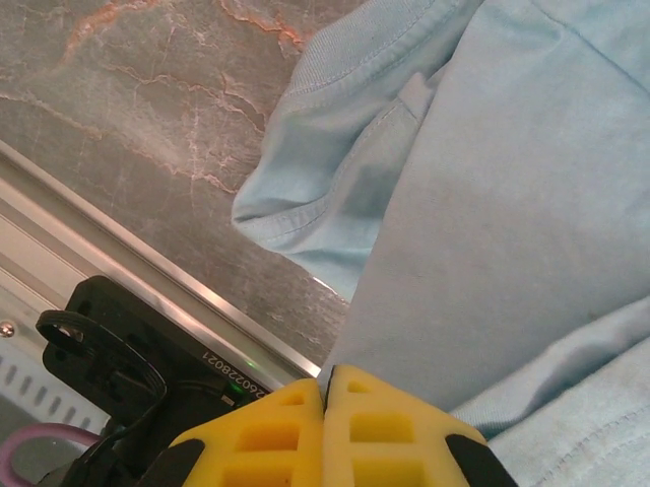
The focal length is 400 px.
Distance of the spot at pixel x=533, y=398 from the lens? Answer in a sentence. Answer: I'd estimate 16.7 centimetres.
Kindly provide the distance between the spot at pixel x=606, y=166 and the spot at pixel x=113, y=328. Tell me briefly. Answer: approx 24.1 centimetres
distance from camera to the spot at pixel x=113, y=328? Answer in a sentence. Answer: The camera is 21.0 centimetres from the spot at pixel x=113, y=328.
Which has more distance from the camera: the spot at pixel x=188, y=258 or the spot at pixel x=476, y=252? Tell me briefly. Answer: The spot at pixel x=188, y=258, I'd say.
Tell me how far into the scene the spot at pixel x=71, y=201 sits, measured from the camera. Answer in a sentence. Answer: It's 20.5 centimetres away.
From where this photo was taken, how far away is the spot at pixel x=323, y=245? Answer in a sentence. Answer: The camera is 16.9 centimetres from the spot at pixel x=323, y=245.
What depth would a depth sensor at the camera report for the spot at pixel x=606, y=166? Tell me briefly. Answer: 15.6 centimetres.
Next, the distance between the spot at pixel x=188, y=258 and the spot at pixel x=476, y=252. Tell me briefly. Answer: Close to 13.6 centimetres.
